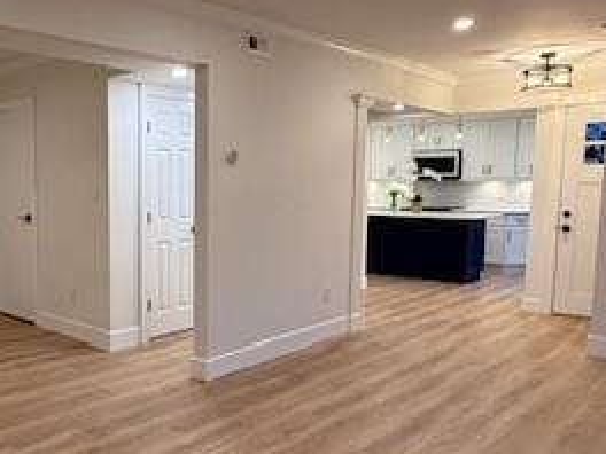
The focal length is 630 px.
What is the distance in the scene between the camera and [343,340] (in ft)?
18.2

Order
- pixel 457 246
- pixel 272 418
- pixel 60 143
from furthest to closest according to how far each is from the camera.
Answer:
pixel 457 246 → pixel 60 143 → pixel 272 418

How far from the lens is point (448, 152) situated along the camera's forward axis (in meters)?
9.91

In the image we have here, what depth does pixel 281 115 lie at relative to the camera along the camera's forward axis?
191 inches

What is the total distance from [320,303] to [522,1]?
8.62ft

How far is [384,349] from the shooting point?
529 cm

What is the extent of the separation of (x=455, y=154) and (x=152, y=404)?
713cm

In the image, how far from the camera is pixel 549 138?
22.9ft

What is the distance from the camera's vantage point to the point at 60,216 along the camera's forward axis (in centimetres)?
516

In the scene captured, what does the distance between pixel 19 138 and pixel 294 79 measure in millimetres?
2627

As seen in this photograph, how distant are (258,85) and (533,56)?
281 cm

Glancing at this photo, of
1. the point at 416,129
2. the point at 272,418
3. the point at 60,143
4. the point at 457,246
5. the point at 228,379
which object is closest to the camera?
the point at 272,418

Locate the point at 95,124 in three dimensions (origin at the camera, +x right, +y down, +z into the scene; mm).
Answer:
(-1679, -816, 4819)

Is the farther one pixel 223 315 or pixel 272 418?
pixel 223 315

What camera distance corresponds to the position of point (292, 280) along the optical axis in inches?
202

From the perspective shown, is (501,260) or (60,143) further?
(501,260)

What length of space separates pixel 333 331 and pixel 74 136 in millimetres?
2791

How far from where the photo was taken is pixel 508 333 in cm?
605

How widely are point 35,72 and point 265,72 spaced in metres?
2.22

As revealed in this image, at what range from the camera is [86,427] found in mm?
3284

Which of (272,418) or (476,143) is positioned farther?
(476,143)

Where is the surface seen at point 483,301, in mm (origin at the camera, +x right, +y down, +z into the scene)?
(1867, 845, 7498)

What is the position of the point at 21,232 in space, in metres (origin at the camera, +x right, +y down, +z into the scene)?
(-2.70, 0.06, 5.59)
